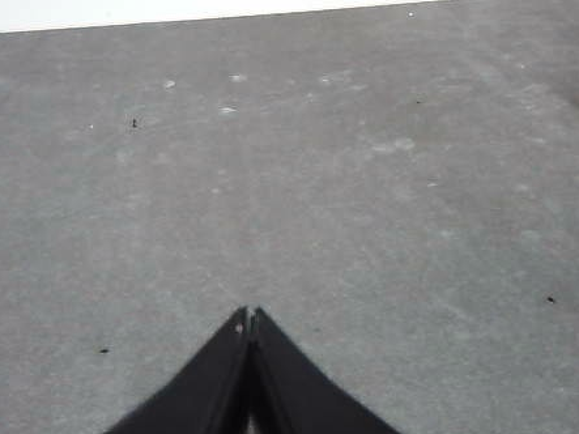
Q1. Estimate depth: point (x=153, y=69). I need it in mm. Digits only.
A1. 561

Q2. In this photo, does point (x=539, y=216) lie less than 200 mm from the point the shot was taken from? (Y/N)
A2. N

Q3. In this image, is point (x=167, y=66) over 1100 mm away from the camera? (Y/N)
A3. N

